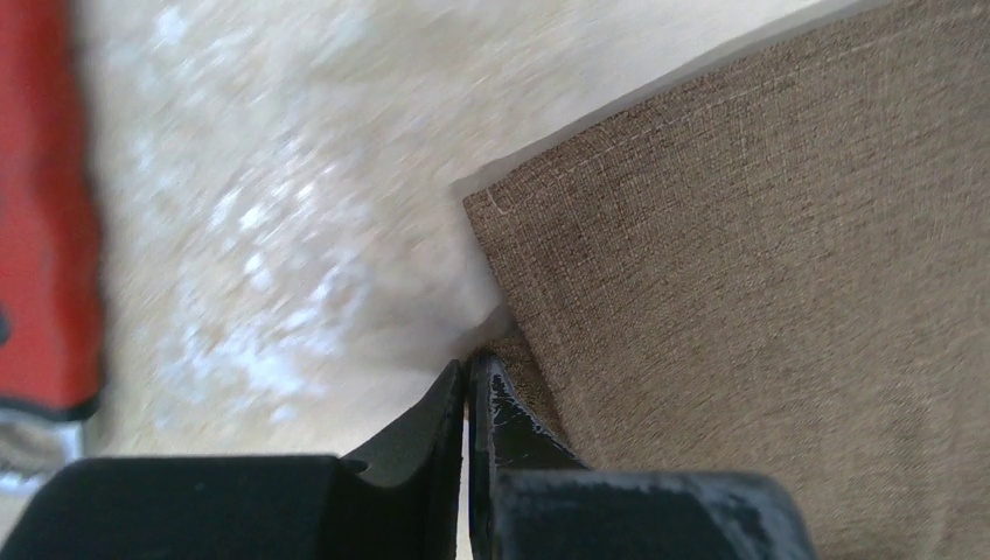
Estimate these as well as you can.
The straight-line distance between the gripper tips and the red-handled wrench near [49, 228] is 4.2 in.
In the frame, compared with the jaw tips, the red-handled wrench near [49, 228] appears higher.
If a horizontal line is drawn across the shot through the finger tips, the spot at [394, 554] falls below it.
